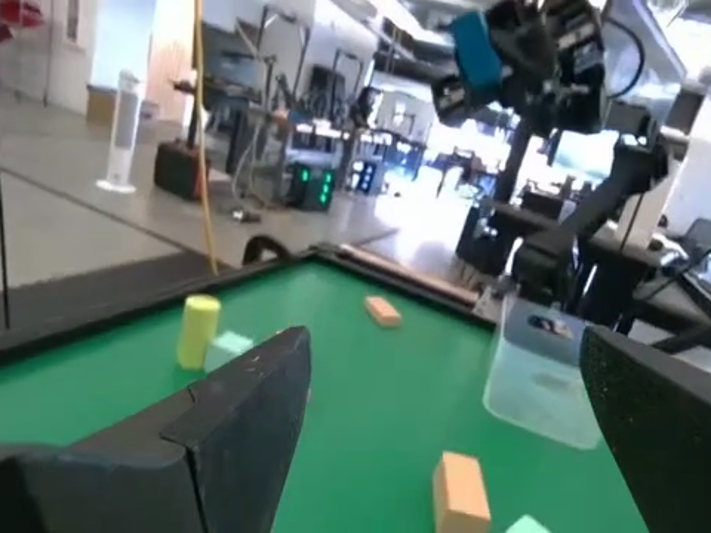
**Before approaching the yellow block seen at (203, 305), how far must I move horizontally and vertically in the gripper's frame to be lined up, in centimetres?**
18.0 to the left / 11.4 down

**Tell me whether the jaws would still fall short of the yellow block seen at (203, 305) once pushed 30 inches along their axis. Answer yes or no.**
no

